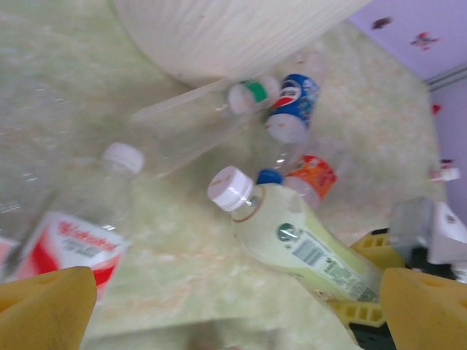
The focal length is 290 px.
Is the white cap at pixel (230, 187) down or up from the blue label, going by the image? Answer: down
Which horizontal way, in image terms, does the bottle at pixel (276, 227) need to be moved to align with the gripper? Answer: left
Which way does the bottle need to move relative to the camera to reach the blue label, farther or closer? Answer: farther
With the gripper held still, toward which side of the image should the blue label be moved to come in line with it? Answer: left
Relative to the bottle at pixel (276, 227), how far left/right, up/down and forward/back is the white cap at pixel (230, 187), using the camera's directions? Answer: left: 3.2 cm, up: 2.8 cm, back: 0.2 cm
